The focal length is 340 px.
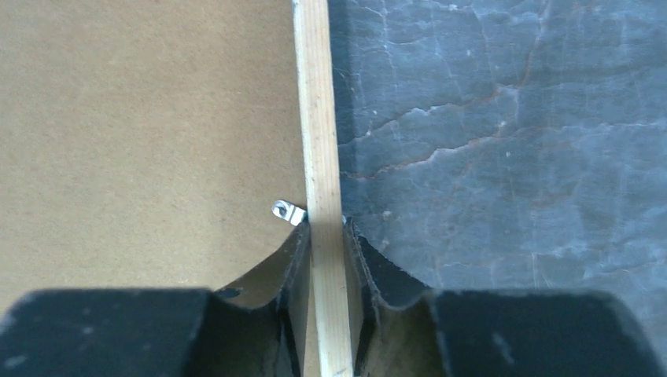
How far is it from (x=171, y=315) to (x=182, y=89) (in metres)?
0.144

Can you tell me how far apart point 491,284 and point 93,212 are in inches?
7.59

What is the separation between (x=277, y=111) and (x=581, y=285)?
0.561ft

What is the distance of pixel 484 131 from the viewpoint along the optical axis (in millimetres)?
160

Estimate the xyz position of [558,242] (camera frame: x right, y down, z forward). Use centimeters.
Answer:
(11.0, 2.6, 16.5)

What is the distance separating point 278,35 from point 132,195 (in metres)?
0.100

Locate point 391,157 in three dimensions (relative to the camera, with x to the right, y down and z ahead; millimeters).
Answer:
(28, -15, 161)

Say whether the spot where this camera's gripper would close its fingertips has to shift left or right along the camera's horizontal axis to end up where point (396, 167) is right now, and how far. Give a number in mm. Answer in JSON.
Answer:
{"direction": "right", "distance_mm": 32}

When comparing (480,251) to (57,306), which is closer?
(57,306)

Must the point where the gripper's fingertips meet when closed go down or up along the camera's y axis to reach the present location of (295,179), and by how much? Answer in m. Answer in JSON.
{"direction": "up", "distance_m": 0.022}

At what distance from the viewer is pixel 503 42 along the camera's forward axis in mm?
157

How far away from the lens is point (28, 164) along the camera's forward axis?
154 millimetres

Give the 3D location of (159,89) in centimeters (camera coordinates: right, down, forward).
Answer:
(-7.8, -4.5, 15.3)

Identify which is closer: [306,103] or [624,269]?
[306,103]

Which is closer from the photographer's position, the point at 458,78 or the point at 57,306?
the point at 57,306

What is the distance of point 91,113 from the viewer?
0.153 metres

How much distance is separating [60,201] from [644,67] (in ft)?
0.914

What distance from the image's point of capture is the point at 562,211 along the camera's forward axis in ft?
0.536

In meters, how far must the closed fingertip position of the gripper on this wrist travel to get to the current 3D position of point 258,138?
0.053

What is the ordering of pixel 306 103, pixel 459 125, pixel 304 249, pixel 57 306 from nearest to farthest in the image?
pixel 57 306, pixel 304 249, pixel 306 103, pixel 459 125

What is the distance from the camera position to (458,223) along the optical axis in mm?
164

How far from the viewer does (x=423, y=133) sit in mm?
160

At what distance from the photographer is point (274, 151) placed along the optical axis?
0.159 m

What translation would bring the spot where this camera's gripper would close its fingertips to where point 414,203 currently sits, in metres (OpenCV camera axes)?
(0.041, -0.010, 0.013)

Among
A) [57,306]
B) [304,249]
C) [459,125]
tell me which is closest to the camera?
[57,306]

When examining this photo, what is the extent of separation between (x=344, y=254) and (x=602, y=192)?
0.130 metres

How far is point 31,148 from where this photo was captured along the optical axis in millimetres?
154
